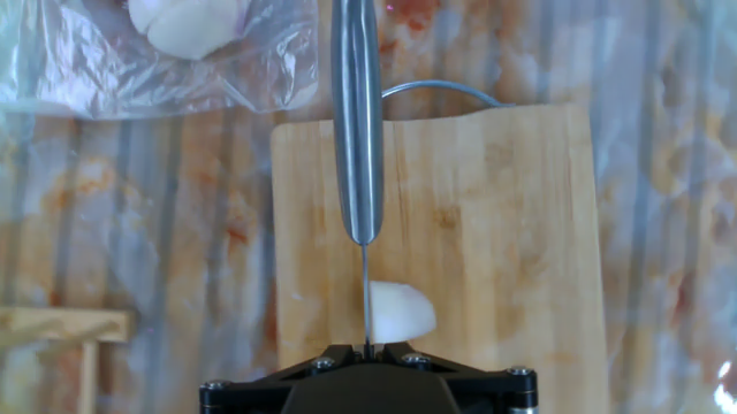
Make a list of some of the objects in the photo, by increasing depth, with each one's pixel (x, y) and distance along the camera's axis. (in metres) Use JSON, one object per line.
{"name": "peeled white onion", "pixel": [400, 312], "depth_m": 0.353}
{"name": "wooden cutting board", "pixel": [491, 214], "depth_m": 0.378}
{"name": "wooden rack", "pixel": [69, 329], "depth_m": 0.388}
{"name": "clear plastic bag", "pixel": [83, 59], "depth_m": 0.394}

